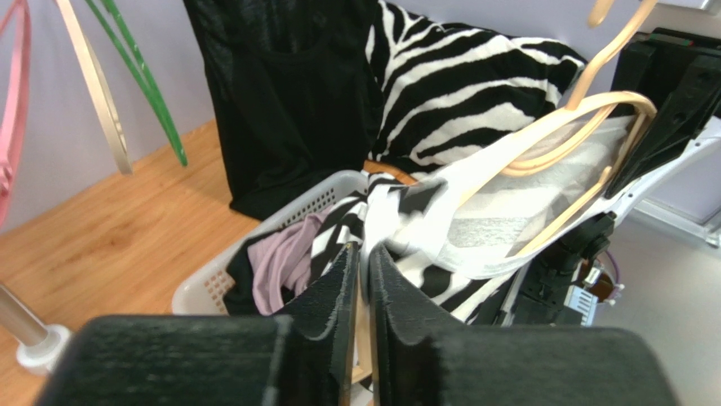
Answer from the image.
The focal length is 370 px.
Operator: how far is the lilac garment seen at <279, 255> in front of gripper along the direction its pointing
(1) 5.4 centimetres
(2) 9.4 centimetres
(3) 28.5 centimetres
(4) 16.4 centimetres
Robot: (4) 16.4 centimetres
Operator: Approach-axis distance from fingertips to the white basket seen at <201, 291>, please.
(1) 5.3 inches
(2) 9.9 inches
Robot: (1) 5.3 inches
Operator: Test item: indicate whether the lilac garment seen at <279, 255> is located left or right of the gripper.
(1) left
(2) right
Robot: (1) left
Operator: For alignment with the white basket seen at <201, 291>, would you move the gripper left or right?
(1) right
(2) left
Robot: (2) left
